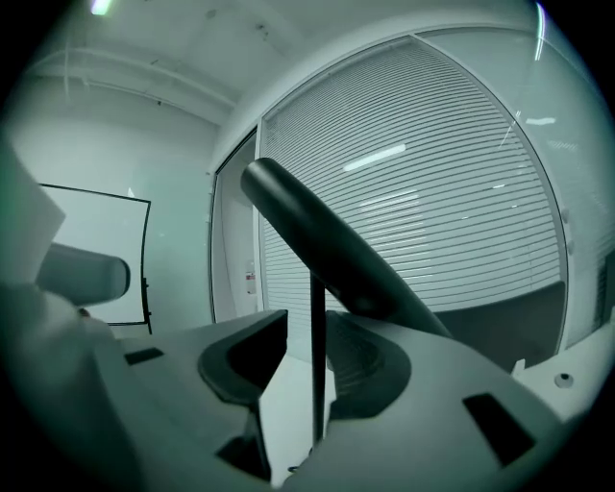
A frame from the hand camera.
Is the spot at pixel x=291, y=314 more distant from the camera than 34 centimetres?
Yes
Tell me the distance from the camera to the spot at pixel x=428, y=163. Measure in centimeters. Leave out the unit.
35.5
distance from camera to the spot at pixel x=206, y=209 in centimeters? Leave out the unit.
137.9
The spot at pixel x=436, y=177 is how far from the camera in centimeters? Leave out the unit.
34.1
